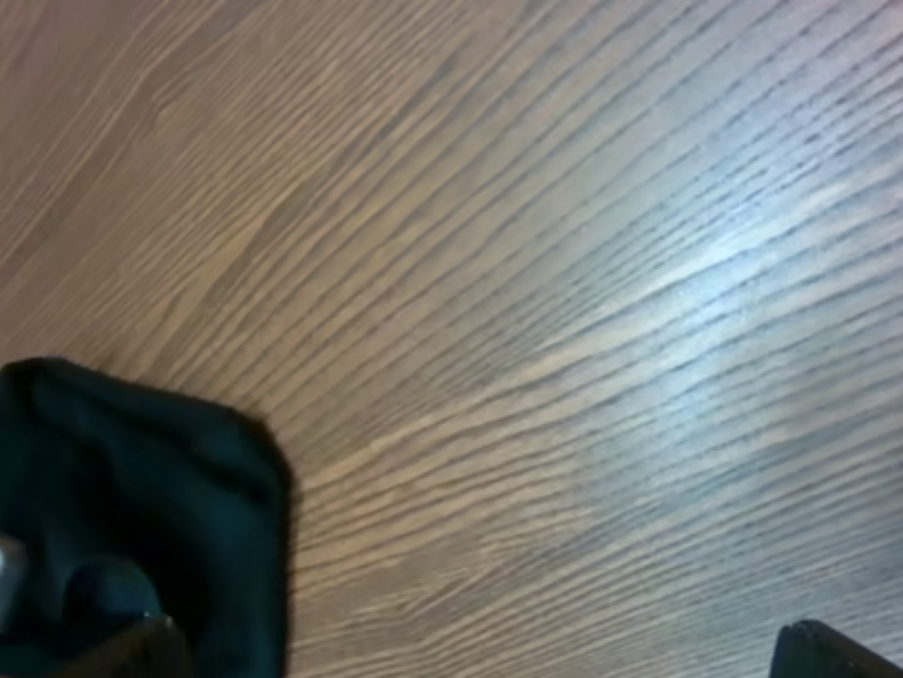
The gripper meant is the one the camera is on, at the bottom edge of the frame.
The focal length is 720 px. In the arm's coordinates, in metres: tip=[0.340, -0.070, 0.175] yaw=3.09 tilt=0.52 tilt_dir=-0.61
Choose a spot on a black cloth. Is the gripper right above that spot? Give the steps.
Black cloth: pixel (124, 473)
Spot straight below the gripper: (707, 417)
Offset right in the picture: about -0.301 m
Offset up in the picture: about -0.056 m
Picture right, in the arm's axes = (cos(yaw), sin(yaw)) = (cos(3.09), sin(3.09)) = (-0.999, 0.052)
Picture up, in the arm's axes = (-sin(yaw), cos(yaw)) = (-0.052, -0.999)
Move = offset right * picture right + offset up * picture up = -0.301 * (-0.999, 0.052) + (-0.056) * (-0.052, -0.999) = (0.304, 0.040) m
New position = tip + move = (0.340, -0.070) + (0.304, 0.040) = (0.644, -0.030) m
Distance to move = sqrt(0.304^2 + 0.040^2) = 0.307 m
Lined up (within 0.02 m)? 0.307 >= 0.02, so no
